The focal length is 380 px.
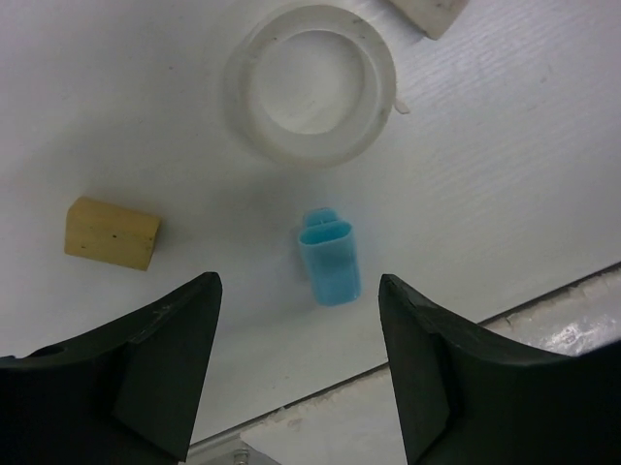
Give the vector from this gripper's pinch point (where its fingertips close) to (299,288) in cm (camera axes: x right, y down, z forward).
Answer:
(-0.1, 0.9, 4.0)

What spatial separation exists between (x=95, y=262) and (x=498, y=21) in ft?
0.605

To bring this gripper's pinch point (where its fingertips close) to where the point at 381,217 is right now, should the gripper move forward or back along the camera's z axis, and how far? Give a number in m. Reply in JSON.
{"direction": "forward", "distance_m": 0.020}

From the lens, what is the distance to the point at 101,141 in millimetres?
136

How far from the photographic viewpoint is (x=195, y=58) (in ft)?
0.406

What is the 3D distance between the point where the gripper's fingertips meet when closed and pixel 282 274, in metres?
0.035

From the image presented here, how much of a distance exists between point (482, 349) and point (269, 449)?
9.51 inches

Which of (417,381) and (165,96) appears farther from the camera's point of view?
(165,96)

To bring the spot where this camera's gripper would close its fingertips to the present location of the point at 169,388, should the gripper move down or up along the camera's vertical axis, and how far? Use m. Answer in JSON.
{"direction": "down", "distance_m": 0.023}

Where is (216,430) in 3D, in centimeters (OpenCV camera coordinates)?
(-6.7, 13.5, 26.3)

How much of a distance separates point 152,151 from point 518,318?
0.688 ft

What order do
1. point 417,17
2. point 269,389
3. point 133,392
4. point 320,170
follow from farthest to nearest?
point 269,389, point 320,170, point 417,17, point 133,392

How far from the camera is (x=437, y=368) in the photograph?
8.0 cm

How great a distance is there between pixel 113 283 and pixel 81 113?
0.261 feet

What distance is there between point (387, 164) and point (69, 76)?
0.117m

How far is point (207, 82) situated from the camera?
129mm

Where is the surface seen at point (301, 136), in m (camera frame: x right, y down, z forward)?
(-0.004, -0.038, 0.142)

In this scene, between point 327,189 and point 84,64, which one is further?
point 327,189

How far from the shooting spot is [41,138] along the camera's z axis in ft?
0.436

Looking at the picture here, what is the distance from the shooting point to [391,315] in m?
0.125

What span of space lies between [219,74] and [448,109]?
0.085 m

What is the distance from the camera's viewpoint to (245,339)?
0.208 meters

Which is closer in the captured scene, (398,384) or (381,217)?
(398,384)

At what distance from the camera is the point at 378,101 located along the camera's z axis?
121 millimetres

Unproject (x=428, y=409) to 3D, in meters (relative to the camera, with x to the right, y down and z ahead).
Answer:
(0.027, 0.040, 0.087)

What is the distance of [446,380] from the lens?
2.92 inches

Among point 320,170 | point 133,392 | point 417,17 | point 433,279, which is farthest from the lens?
point 433,279
